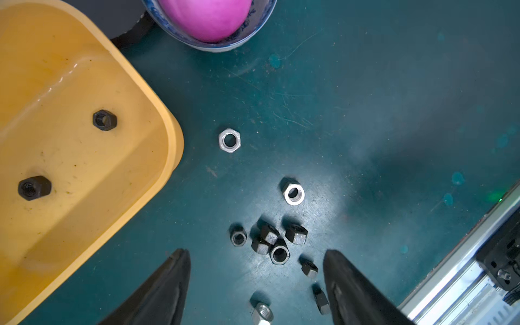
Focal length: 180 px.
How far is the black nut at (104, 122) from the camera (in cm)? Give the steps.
Actual span ≈ 1.9 cm
Opposite edges: (104, 110), (104, 130)
Span in the image = 130 − 110 = 20 px
Distance = focal length × actual span / span in the image = 180 × 1.9 / 20 = 17.1 cm
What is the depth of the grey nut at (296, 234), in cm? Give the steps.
Actual span ≈ 2.3 cm
Opposite edges: (286, 231), (306, 237)
Span in the image = √((306 − 286)² + (237 − 231)²) = 21 px
Distance = focal length × actual span / span in the image = 180 × 2.3 / 21 = 19.7 cm
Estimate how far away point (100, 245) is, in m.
0.141
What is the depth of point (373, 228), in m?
0.235
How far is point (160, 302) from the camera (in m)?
0.067
